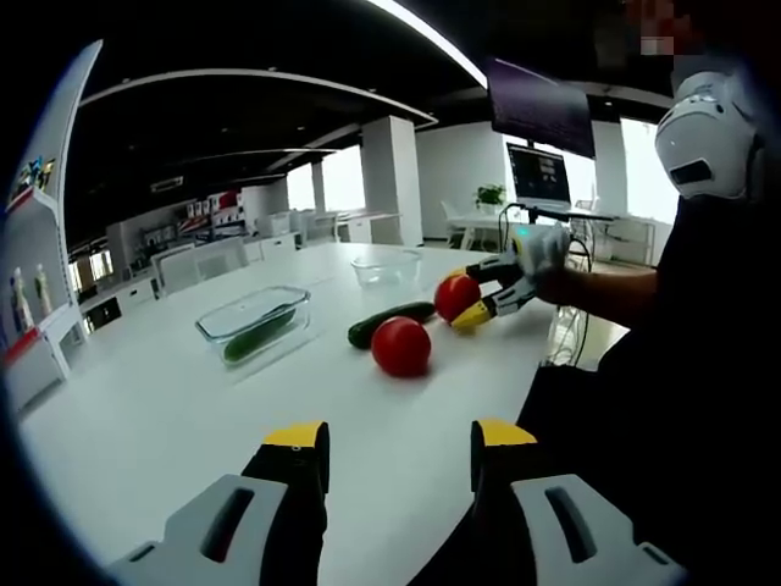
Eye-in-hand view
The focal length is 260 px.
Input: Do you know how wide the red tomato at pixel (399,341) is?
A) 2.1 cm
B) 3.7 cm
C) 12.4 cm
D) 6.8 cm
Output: D
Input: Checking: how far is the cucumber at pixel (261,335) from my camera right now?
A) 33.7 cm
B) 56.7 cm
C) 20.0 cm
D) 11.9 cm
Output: A
